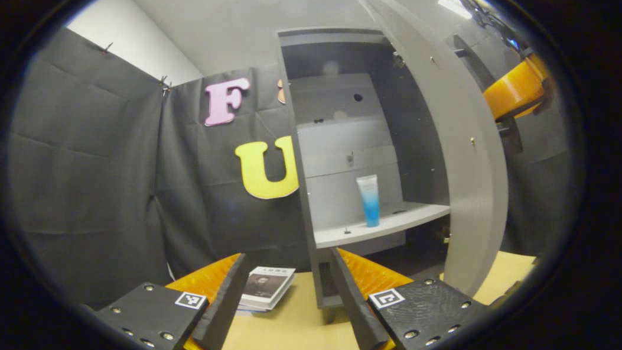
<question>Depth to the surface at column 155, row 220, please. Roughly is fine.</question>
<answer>The surface at column 155, row 220 sits about 74 cm away.</answer>
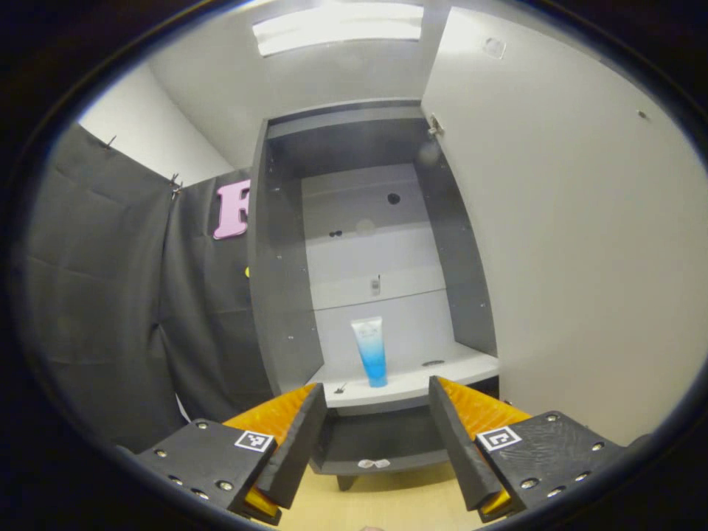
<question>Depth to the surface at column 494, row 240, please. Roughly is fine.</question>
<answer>The surface at column 494, row 240 sits about 30 cm away.</answer>
